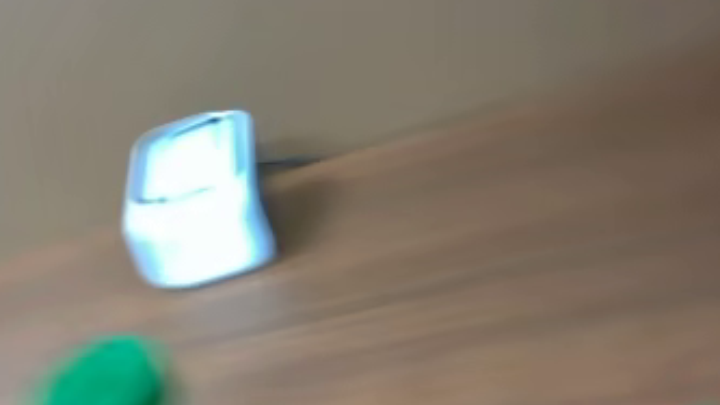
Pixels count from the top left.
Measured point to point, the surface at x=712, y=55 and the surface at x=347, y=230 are 30.7 cm apart.
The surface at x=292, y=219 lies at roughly 55.8 cm from the camera.
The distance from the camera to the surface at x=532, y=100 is 60.2 cm.
